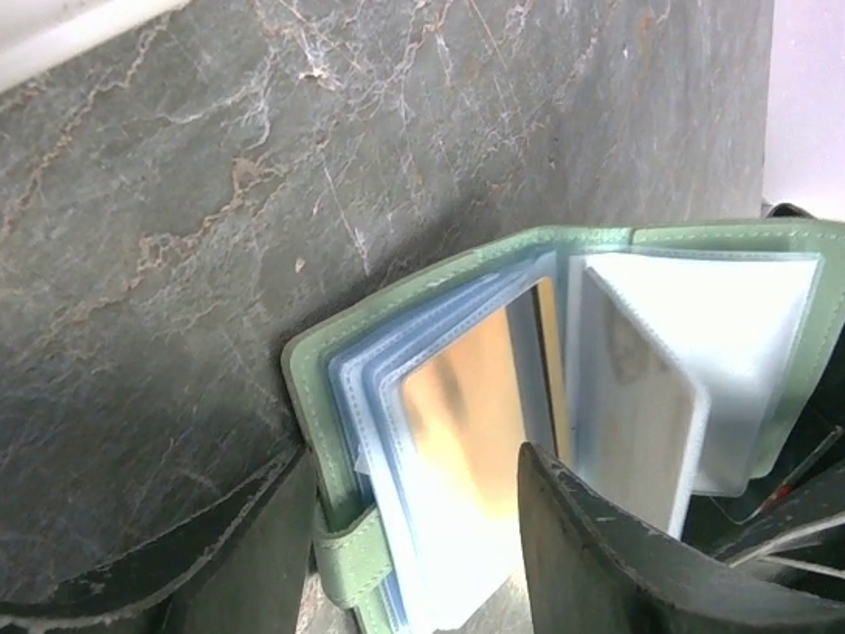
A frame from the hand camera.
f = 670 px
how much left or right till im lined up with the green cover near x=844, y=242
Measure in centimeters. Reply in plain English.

Laterally, the green cover lies away from the gripper tips by 10.4cm right.

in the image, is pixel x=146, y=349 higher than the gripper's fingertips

Yes.

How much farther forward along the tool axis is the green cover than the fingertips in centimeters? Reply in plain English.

Projected onto the approach axis, the distance from the fingertips to the green cover comes to 4.4cm.

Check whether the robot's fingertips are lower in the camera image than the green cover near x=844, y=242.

Yes.

